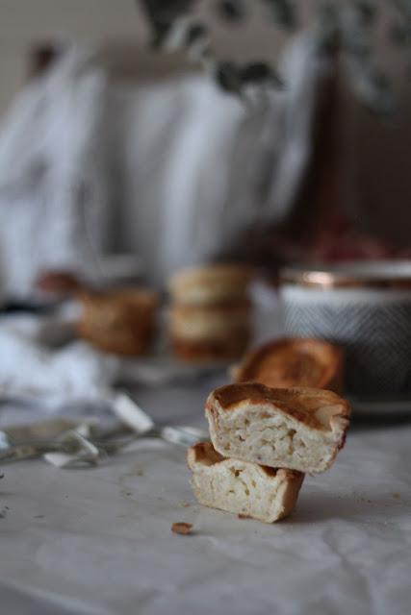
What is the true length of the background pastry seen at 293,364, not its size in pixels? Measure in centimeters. 6.4 centimeters or so.
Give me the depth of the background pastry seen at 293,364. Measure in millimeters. 737 millimeters.
